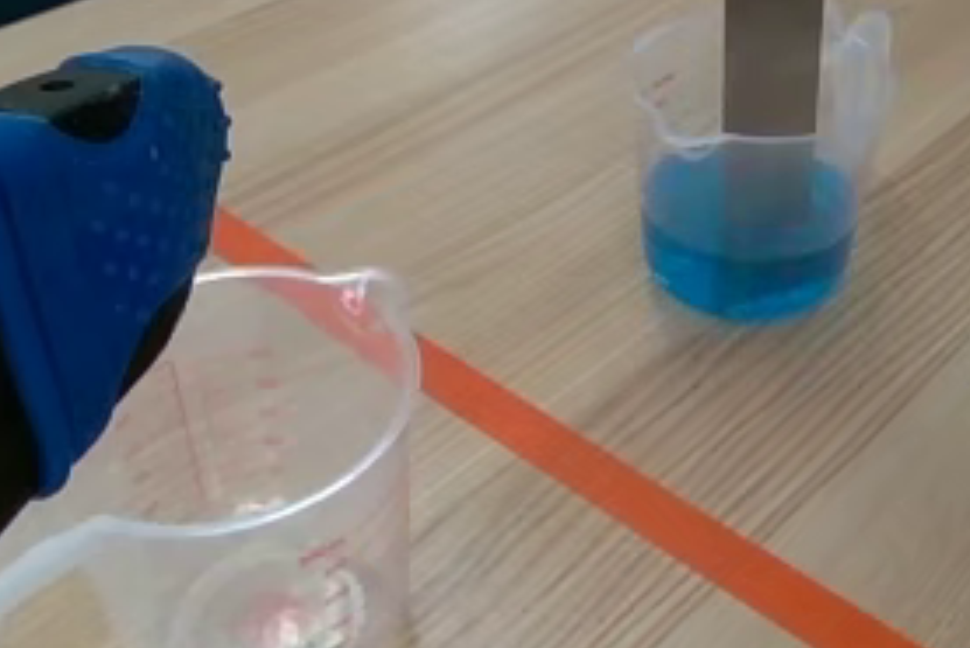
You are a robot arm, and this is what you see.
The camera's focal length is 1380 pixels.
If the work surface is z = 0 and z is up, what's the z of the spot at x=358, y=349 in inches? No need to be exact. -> approx. 3 inches
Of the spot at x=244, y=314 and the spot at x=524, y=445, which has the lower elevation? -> the spot at x=524, y=445
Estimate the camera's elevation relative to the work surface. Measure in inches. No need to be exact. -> approx. 12 inches
